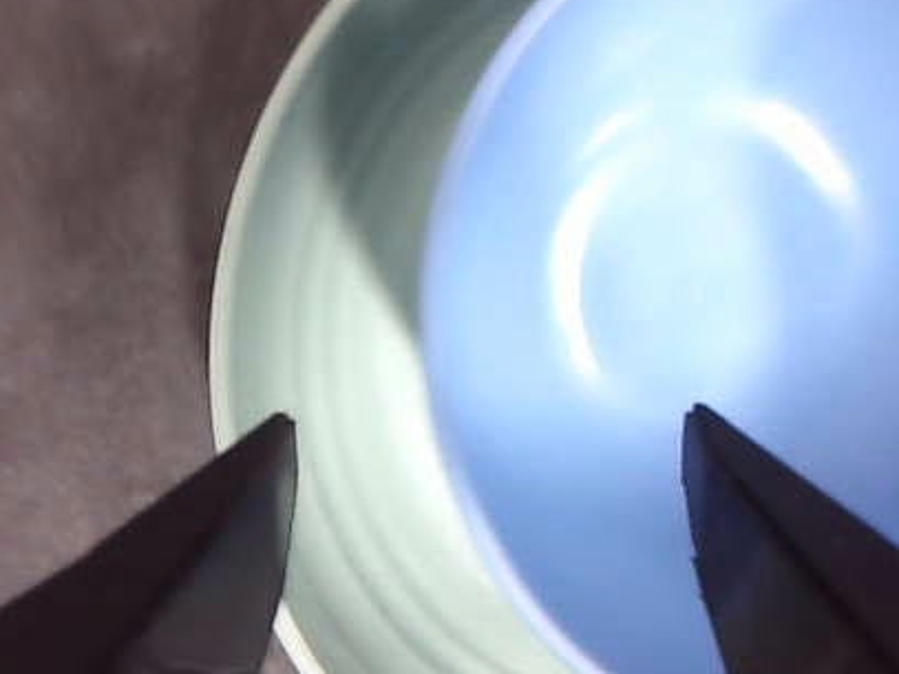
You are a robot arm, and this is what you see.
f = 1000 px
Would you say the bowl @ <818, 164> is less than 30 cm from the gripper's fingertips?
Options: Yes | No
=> Yes
